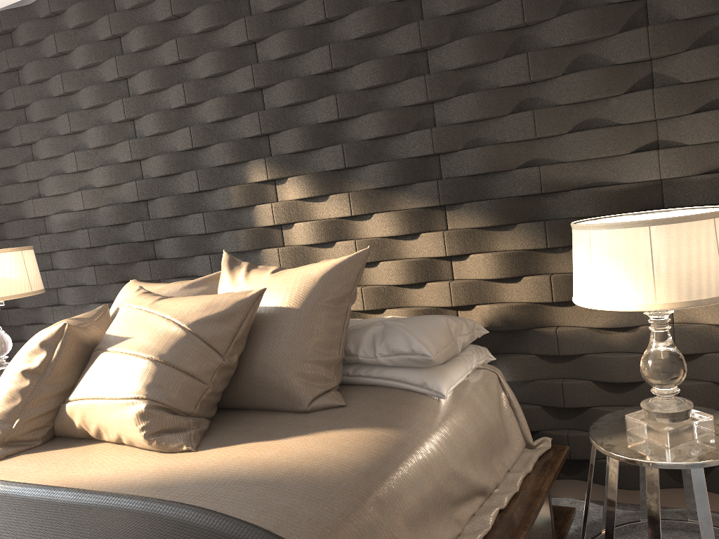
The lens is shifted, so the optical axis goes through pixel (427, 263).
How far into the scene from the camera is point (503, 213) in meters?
2.29

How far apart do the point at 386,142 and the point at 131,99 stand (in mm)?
1389

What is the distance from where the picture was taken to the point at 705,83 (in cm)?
198

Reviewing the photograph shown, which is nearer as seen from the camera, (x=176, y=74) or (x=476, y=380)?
(x=476, y=380)

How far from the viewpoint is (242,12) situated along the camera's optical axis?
2685 millimetres

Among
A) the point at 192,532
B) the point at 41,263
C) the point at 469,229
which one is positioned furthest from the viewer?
the point at 41,263

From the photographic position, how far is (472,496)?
182 centimetres

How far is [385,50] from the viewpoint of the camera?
95.6 inches

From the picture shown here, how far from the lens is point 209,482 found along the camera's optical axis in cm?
145

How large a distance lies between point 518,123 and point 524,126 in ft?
0.09

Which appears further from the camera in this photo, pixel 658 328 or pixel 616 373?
pixel 616 373

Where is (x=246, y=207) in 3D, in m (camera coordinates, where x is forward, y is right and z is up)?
(2.82, -0.83, 0.26)

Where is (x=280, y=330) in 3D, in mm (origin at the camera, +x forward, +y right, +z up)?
(1935, -460, -212)

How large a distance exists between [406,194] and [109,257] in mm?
1740

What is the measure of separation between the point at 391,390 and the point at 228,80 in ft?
5.35

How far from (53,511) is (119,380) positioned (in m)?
0.45

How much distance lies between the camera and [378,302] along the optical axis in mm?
2569

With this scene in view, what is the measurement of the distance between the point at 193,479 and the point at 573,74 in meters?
1.70

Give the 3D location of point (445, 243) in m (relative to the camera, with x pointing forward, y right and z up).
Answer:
(2.40, 0.07, 0.08)

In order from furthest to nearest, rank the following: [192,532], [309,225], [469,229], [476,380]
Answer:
[309,225], [469,229], [476,380], [192,532]

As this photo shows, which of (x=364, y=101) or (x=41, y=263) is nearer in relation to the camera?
(x=364, y=101)

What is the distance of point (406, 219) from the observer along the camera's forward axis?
2.46 m

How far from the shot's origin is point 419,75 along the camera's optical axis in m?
2.39
